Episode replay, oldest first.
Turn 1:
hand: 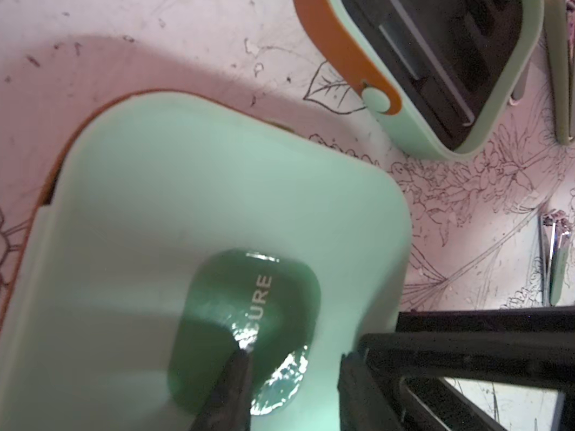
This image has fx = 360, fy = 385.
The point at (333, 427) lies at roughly 4.7 in from the camera.
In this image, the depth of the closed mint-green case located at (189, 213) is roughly 3.4 in.
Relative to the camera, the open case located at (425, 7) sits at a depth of 5.3 in.
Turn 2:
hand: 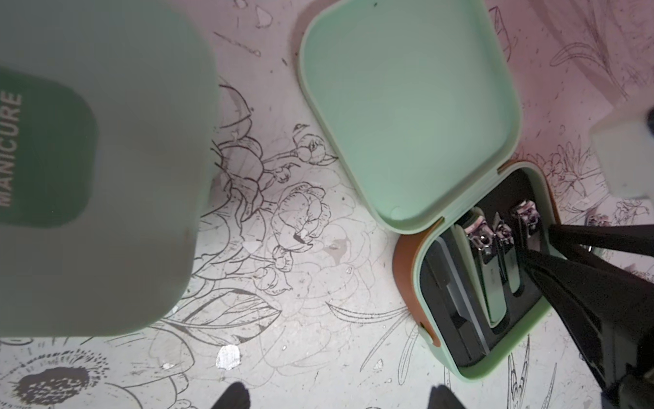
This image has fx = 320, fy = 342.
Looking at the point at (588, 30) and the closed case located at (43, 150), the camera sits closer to the closed case located at (43, 150).
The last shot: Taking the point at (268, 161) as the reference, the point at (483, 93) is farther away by 1.5 in.
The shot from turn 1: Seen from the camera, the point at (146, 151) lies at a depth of 3.1 in.
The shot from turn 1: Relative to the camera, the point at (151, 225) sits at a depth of 3.3 in.
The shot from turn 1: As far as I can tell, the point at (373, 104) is 5.1 in from the camera.
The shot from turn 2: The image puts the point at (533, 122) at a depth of 8.2 in.
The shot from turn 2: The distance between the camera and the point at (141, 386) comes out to 5.6 in.
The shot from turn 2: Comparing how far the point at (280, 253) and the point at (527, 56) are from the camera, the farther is the point at (527, 56).
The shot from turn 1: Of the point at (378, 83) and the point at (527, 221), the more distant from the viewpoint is the point at (527, 221).
